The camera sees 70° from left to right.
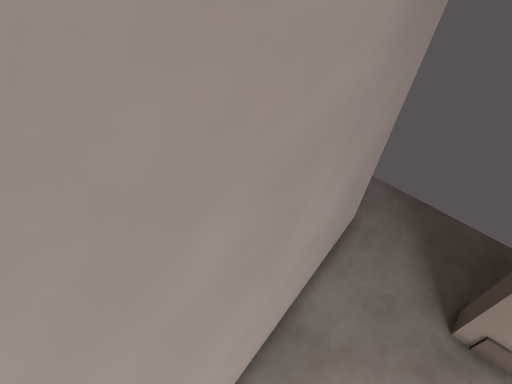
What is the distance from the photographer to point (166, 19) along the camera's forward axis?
15.7cm

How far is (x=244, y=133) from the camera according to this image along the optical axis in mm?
269

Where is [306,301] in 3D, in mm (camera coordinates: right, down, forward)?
(140, 304, 1008)

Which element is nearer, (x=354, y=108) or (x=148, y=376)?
(x=148, y=376)

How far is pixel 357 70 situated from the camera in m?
0.417

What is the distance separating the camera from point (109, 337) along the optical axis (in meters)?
0.257

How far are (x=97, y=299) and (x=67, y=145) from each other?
11.3 centimetres

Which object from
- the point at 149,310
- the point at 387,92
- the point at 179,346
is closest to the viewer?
the point at 149,310

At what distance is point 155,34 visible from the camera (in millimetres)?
156

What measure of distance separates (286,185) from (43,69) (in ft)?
1.028

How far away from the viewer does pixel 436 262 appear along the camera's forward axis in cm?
109.5

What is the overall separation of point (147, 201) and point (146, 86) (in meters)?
0.072

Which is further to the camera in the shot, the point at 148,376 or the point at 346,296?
the point at 346,296

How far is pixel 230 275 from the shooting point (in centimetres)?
41.5

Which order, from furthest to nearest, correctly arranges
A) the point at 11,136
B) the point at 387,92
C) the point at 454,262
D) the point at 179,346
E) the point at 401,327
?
the point at 454,262 → the point at 401,327 → the point at 387,92 → the point at 179,346 → the point at 11,136

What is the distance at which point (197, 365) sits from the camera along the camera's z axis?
0.498 metres

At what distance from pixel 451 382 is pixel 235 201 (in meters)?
0.888

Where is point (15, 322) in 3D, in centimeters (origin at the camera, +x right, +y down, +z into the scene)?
(-11.5, 6.3, 17.4)

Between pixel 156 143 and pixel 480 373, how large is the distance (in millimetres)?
1057

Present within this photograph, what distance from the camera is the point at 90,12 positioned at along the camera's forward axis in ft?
0.420

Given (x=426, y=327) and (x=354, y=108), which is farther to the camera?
(x=426, y=327)

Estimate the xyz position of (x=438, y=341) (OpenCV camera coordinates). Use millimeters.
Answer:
(478, 392, 952)

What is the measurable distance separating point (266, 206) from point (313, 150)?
9.5 cm
